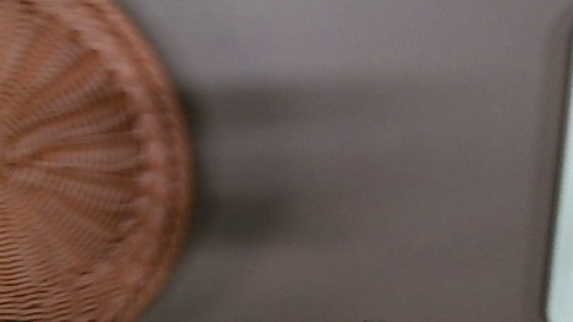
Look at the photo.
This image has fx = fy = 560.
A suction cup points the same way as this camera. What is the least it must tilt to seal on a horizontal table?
17 deg
